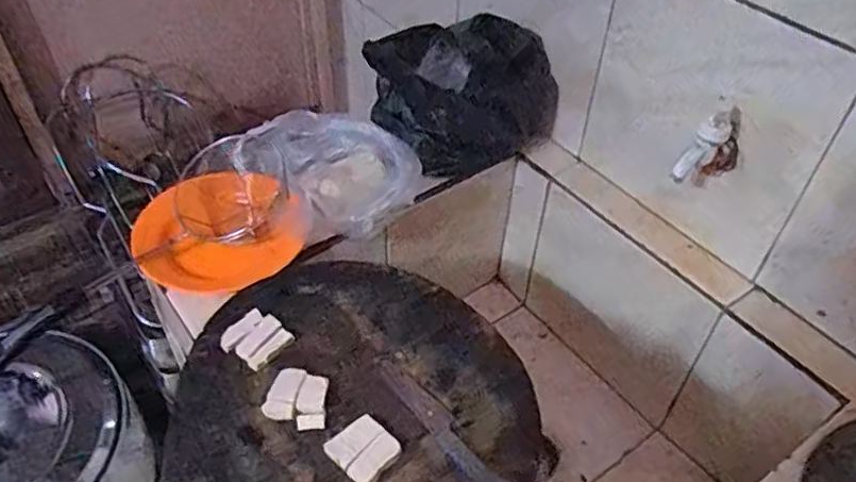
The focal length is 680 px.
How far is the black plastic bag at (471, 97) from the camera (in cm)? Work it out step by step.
Edge pixels: (370, 108), (557, 108)
Real size: about 25.5 cm
Apparent size = 557 - 370 = 187 px
Distance = focal length * real size / apparent size = 680 * 25.5 / 187 = 92.7 cm
